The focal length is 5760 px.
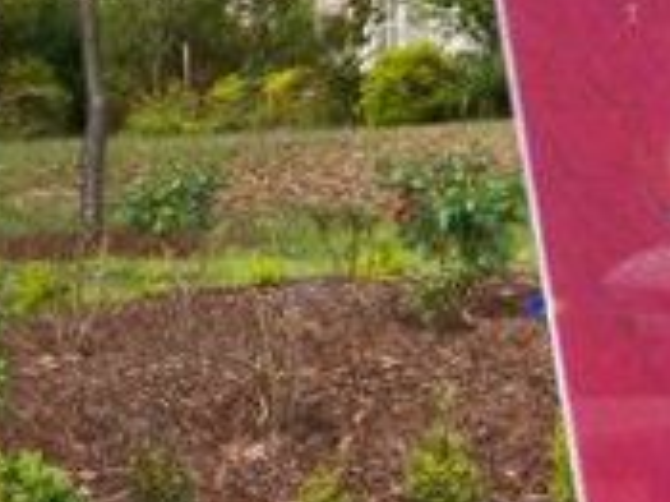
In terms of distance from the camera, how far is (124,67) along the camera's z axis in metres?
15.4

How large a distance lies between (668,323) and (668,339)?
0.04 ft

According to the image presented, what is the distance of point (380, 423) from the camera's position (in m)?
6.74

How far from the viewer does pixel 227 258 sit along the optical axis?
10106 millimetres

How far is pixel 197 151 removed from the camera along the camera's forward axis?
11.9 meters

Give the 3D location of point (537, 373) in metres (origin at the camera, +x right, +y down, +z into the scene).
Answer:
(0.25, 0.15, 7.29)

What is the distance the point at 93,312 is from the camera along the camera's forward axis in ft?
27.8

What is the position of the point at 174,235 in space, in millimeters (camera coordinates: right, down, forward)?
(-265, -25, 9392)

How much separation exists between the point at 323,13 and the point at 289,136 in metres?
1.76

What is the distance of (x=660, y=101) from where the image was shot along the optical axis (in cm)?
269

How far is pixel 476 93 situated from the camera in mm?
12380

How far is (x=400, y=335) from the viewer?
7.88 metres

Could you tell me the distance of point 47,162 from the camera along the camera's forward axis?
1450 centimetres

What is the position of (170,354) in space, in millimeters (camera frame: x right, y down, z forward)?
(-218, 135, 7549)
